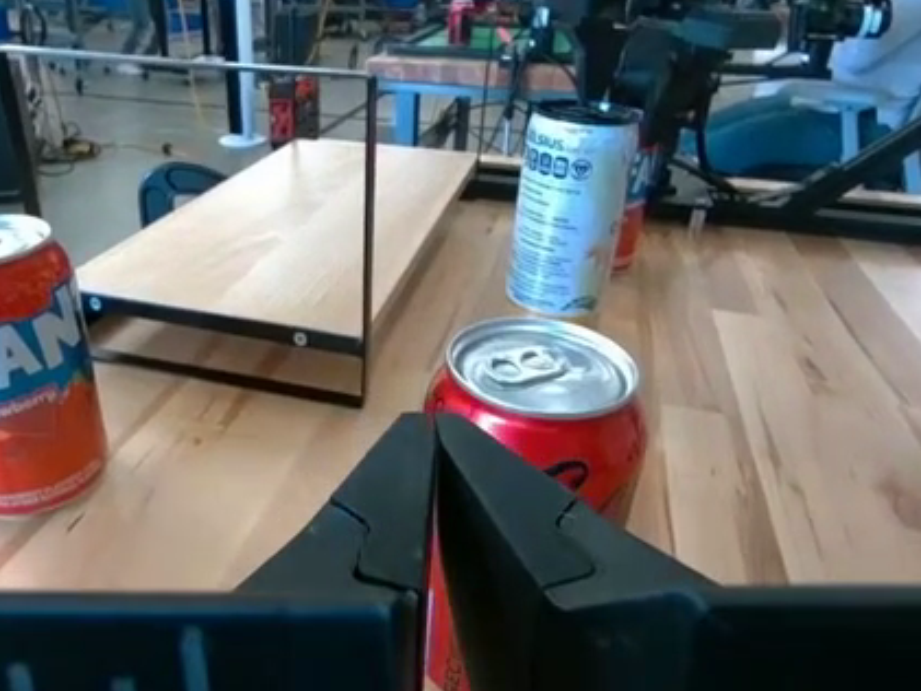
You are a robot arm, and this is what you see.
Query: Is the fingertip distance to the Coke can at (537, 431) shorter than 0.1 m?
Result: Yes.
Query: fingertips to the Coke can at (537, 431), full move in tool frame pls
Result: Right by 0.032 m, down by 0.032 m, forward by 0.064 m.
